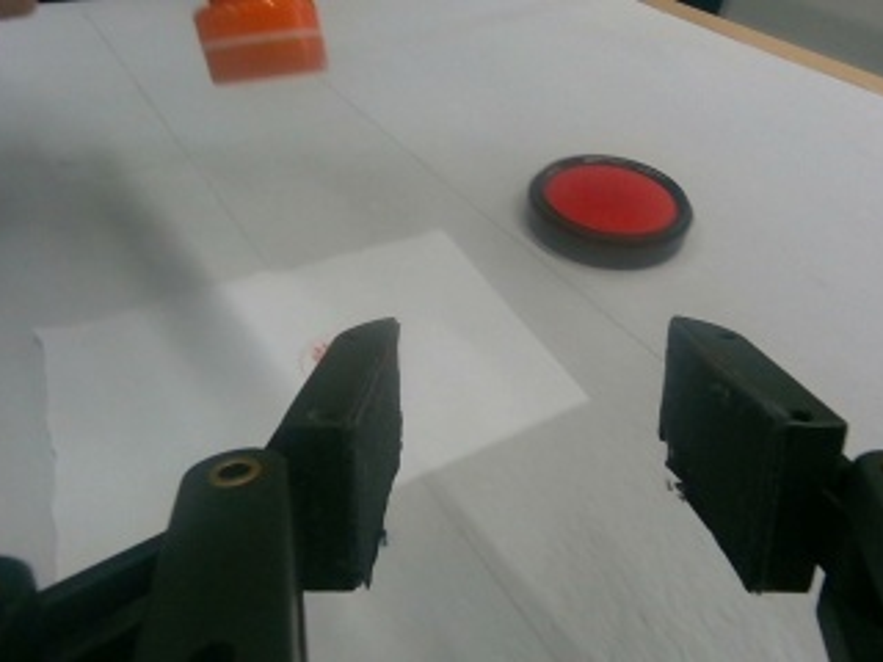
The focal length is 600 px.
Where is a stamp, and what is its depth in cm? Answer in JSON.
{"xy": [263, 42], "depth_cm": 12.5}
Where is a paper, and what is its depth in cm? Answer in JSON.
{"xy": [238, 387], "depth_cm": 18.5}
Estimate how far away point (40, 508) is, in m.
0.153
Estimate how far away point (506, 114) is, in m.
0.328
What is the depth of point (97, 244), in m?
0.231
